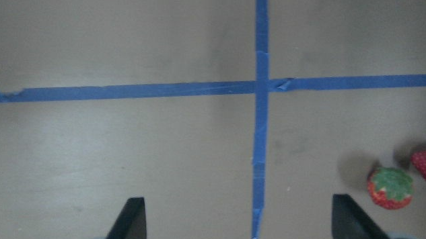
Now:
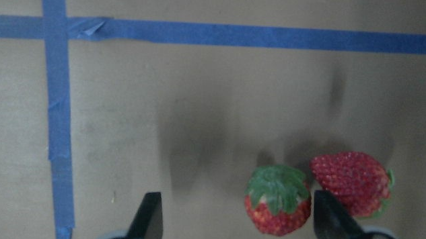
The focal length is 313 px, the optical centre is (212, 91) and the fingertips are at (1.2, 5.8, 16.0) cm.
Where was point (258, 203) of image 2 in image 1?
[379, 190]
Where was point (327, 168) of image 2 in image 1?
[424, 160]
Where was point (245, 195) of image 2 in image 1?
[371, 181]
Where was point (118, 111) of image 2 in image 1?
[295, 132]
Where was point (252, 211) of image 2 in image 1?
[372, 192]
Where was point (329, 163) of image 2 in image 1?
[425, 156]
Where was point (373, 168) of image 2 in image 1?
out of view
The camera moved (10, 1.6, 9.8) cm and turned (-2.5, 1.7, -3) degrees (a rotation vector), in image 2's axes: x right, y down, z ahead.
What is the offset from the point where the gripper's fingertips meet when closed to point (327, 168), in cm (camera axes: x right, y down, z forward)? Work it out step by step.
In image 1: (424, 160)
Lens distortion: small
With the camera's turn undone = (424, 160) rotated by (2.5, -1.7, 3) degrees = (405, 155)
Parallax in x = 405 - 327 = 78 px
Pixels from centre = 405 - 212 = 193 px
Depth = (focal length * move right - pixels from centre * move ahead) / parallax = (313 * 10 - 193 * 9.8) / 78 = (3130 - 1891.4) / 78 = 1238.6 / 78 = 15.9 cm
Right of the camera = (x - centre x) * depth / focal length = (327 - 212) * 15.9 / 313 = 5.8 cm
Down from the camera = (y - centre y) * depth / focal length = (168 - 91) * 15.9 / 313 = 3.9 cm
Offset = (right, down, depth) - fingertips = (5.8, 3.9, 15.9) - (1.2, 5.8, 16.0) = (4.6, -1.9, -0.1) cm
Is that point where the fingertips would close? maybe
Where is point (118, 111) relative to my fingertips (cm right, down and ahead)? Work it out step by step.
In image 1: (295, 132)
Lens distortion: small
With the camera's turn undone = (295, 132) rotated by (2.5, -1.7, 3) degrees = (283, 122)
Parallax in x = 283 - 118 = 165 px
Pixels from centre = 283 - 212 = 71 px
Depth = (focal length * move right - pixels from centre * move ahead) / parallax = (313 * 10 - 71 * 9.8) / 165 = (3130 - 695.8) / 165 = 2434.2 / 165 = 14.8 cm
Right of the camera = (x - centre x) * depth / focal length = (118 - 212) * 14.8 / 313 = -4.4 cm
Down from the camera = (y - centre y) * depth / focal length = (111 - 91) * 14.8 / 313 = 0.9 cm
Offset = (right, down, depth) - fingertips = (-4.4, 0.9, 14.8) - (1.2, 5.8, 16.0) = (-5.6, -4.9, -1.2) cm
Is that point where the fingertips would close? no
